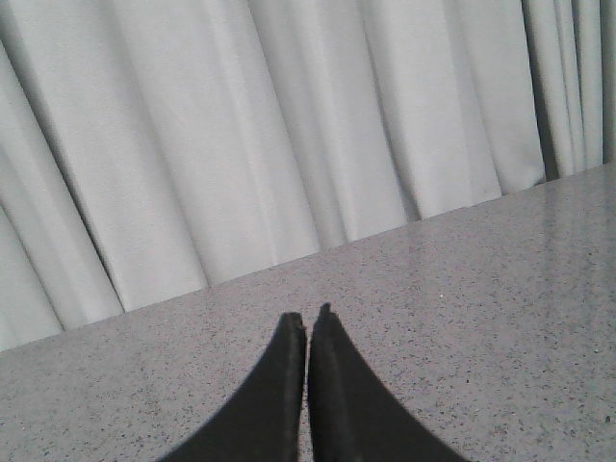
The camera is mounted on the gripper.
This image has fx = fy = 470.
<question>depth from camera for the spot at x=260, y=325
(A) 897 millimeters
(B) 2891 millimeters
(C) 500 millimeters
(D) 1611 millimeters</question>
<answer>C</answer>
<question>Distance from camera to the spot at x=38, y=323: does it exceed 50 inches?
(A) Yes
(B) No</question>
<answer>B</answer>
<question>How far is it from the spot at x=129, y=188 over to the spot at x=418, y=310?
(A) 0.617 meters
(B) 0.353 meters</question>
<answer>B</answer>
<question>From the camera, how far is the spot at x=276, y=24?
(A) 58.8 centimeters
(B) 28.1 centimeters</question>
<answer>A</answer>
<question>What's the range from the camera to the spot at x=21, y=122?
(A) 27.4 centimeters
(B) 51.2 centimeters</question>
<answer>B</answer>
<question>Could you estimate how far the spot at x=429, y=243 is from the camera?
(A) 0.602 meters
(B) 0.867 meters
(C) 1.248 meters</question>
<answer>A</answer>
